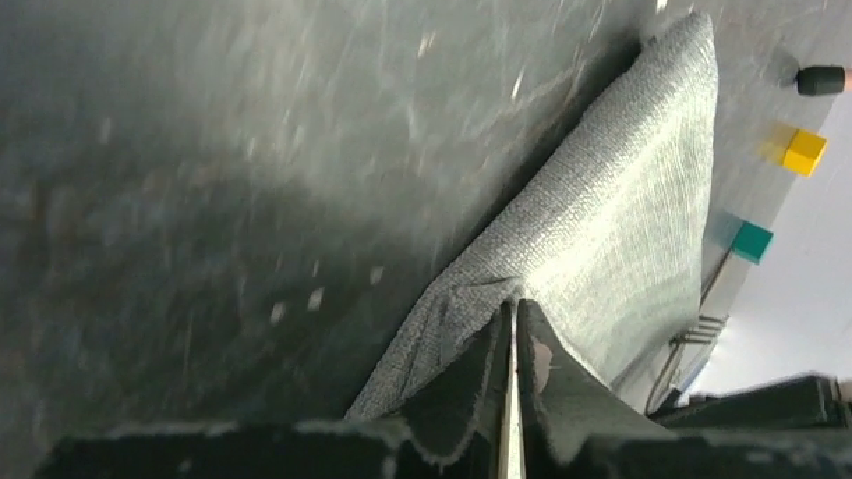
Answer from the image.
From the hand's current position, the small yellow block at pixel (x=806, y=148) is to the right.
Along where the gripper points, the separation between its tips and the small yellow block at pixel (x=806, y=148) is 30 cm.
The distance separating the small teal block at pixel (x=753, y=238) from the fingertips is 40 cm.
